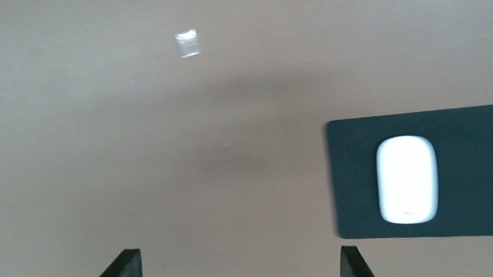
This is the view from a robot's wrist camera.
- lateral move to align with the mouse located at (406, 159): right by 0.177 m
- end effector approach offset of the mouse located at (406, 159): 0.230 m
